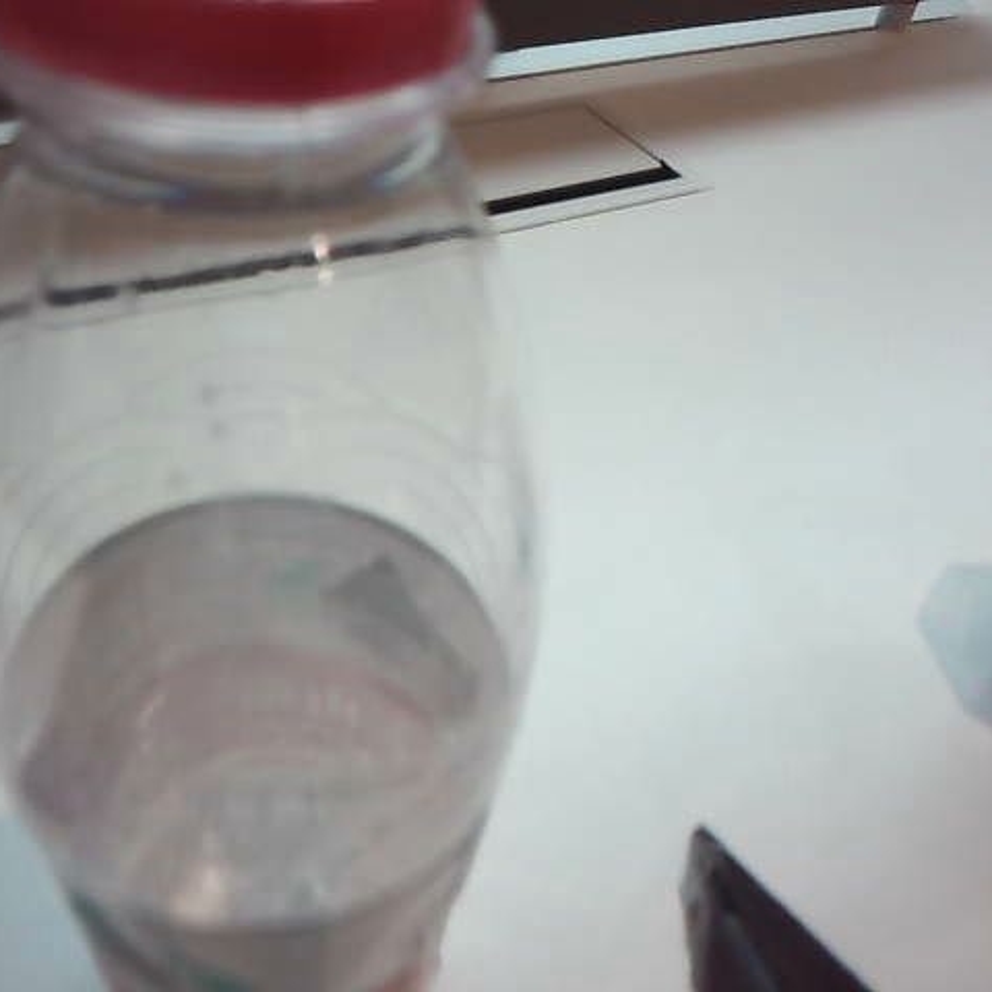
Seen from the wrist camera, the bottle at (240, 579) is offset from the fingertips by 4.4 centimetres left.
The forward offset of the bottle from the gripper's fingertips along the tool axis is 18.3 centimetres.
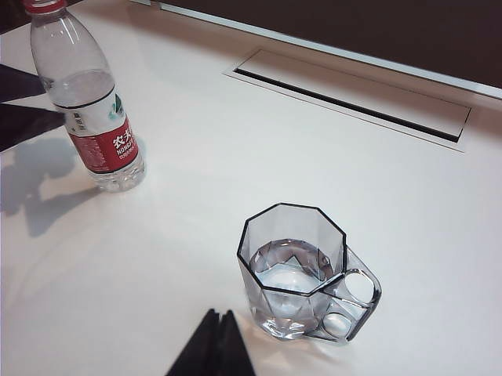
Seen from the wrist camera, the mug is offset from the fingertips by 4.1 centimetres right.
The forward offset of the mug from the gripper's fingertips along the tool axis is 18.8 centimetres.
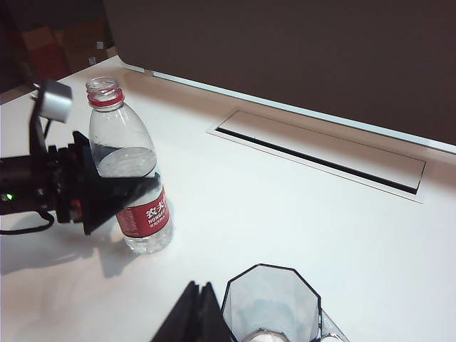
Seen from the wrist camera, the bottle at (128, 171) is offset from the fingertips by 10.2 centimetres left.
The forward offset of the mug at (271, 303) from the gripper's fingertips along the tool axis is 14.1 centimetres.
